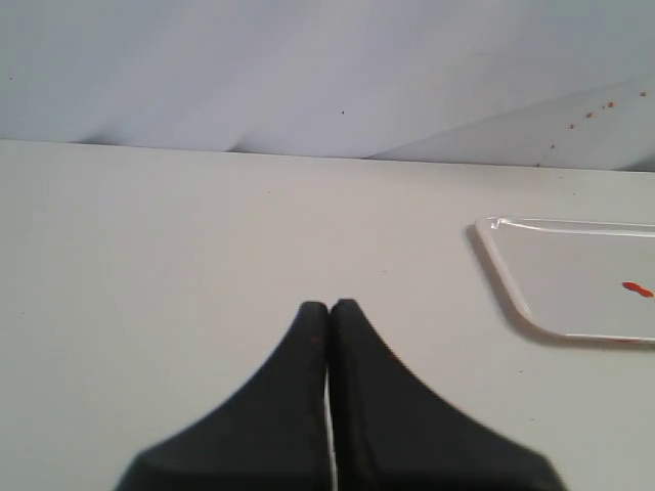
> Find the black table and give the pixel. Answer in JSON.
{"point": null}
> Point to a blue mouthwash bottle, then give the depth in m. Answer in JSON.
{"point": null, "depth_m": null}
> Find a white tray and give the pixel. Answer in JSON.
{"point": [512, 297]}
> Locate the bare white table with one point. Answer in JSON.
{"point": [155, 257]}
